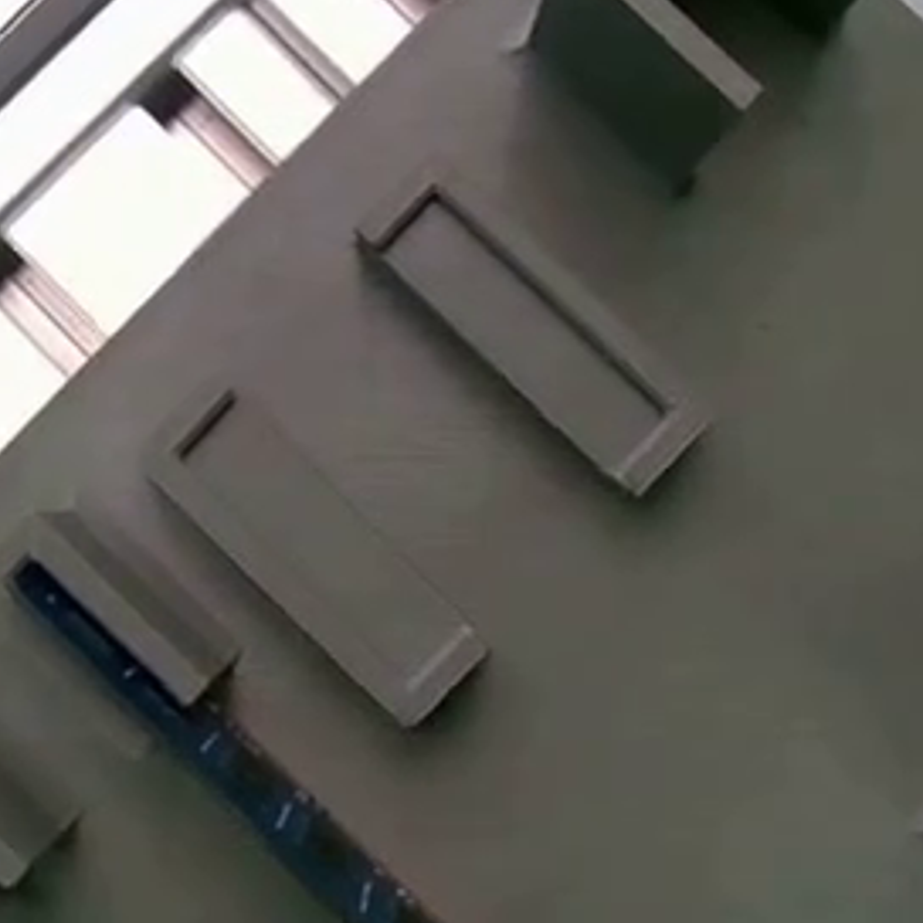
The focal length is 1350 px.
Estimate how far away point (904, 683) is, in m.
0.207
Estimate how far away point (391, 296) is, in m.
0.210
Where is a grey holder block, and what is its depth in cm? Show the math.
Position in the image: (229, 469)
Edge pixels: (179, 417), (450, 688)
Apparent span = √((450 - 179)² + (688 - 417)²) = 383 px
Real span ≈ 5.6 cm
Distance from the camera = focal length × real span / apparent span = 1350 × 5.6 / 383 = 19.7 cm
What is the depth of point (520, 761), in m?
0.208
